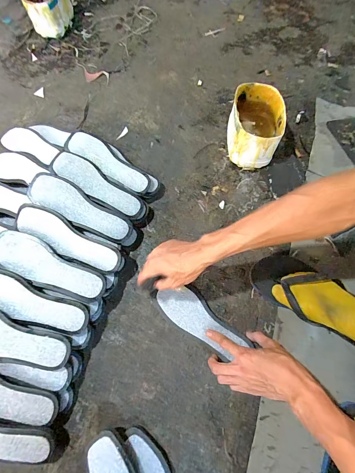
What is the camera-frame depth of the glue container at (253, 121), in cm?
67.3
